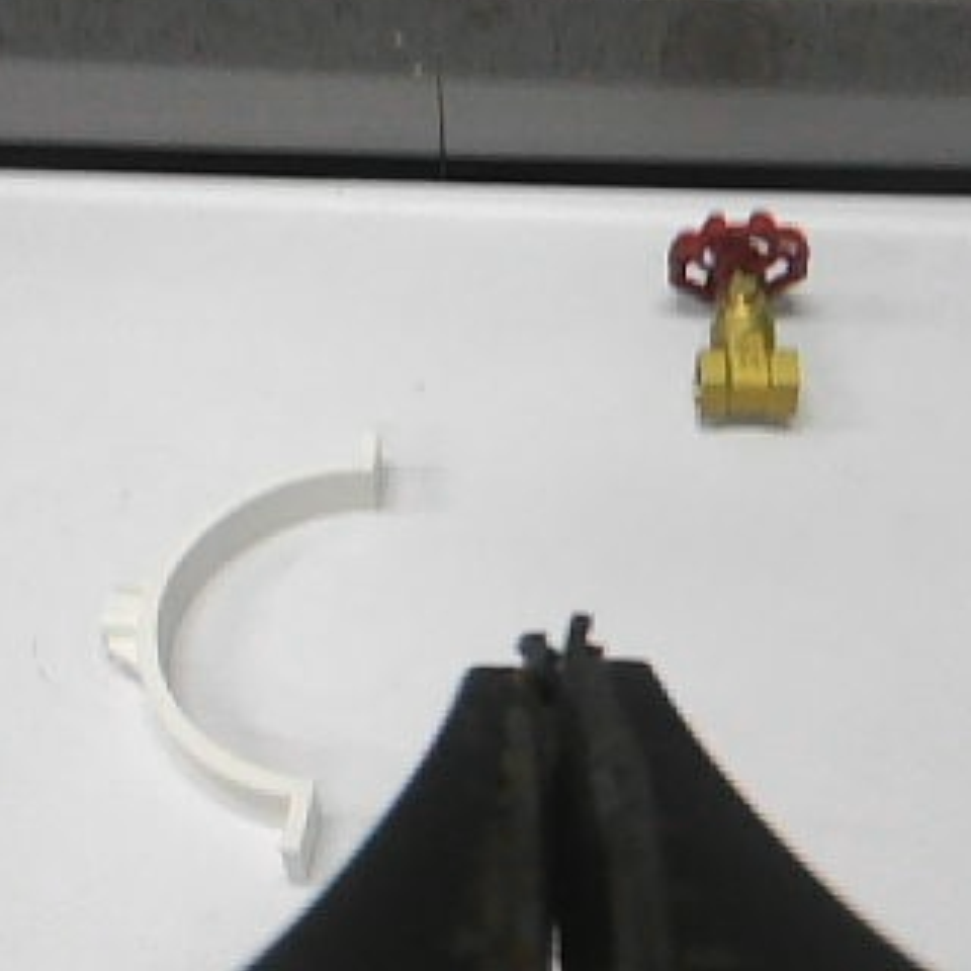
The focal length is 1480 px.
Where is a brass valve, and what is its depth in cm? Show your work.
Location: (738, 262)
Opposite edges: (738, 223), (738, 420)
Apparent size = 420 - 223 = 197 px
Physical size ≈ 7.2 cm
Depth = focal length · physical size / apparent size = 1480 · 7.2 / 197 = 54.1 cm
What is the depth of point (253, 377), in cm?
53.7
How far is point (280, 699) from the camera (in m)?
0.45
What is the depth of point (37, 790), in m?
0.42
